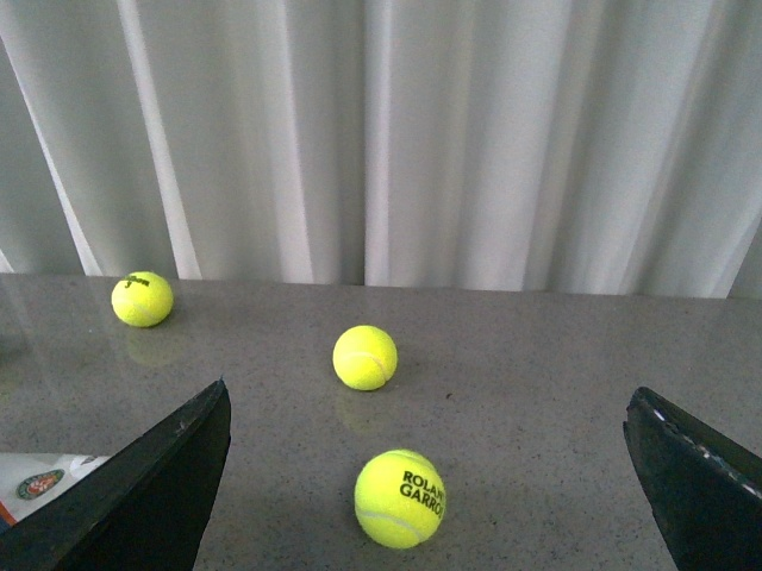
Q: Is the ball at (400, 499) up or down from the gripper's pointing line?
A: down
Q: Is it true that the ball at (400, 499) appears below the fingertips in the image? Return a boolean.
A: true
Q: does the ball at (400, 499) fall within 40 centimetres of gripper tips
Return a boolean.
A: true
